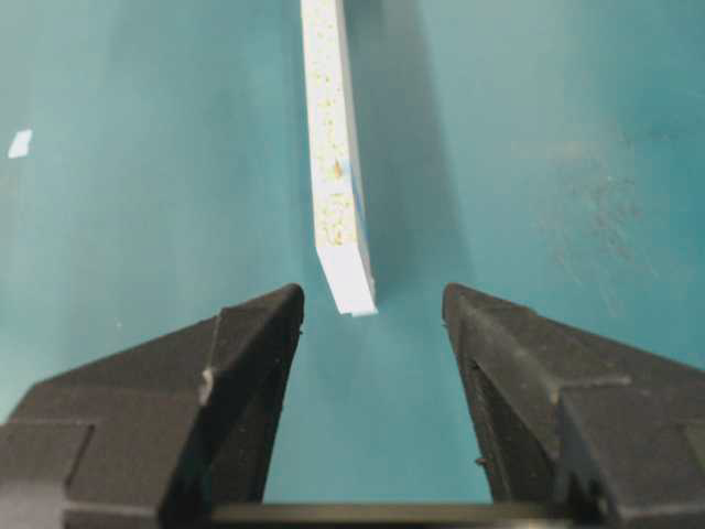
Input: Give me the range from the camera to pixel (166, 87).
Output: 393 millimetres.
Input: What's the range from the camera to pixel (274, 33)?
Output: 400 millimetres.
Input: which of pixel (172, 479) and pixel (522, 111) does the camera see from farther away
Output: Pixel (522, 111).
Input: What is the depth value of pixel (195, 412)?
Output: 93 millimetres.
